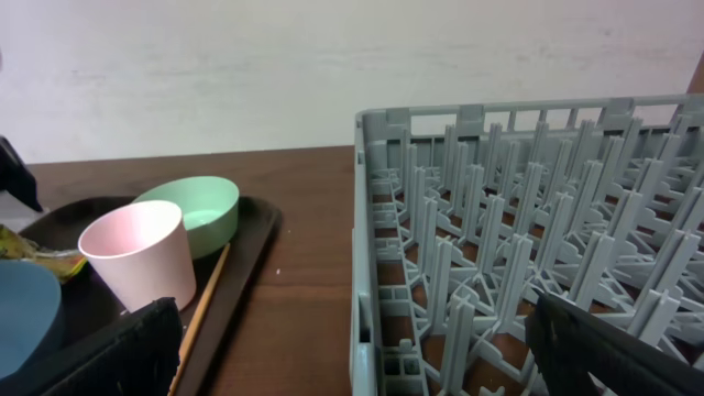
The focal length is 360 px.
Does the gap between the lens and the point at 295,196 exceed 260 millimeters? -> yes
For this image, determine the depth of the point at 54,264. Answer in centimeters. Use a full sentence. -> In this image, the depth of the point at 54,264 is roughly 35.3 centimeters.
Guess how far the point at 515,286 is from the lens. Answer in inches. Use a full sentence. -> The distance between the lens and the point at 515,286 is 9.7 inches.
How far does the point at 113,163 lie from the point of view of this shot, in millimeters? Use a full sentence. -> The z-distance from the camera to the point at 113,163 is 622 millimeters.
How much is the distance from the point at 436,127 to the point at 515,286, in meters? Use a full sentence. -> Measured point to point, the point at 436,127 and the point at 515,286 are 0.403 meters apart.
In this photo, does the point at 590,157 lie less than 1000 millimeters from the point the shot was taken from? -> yes
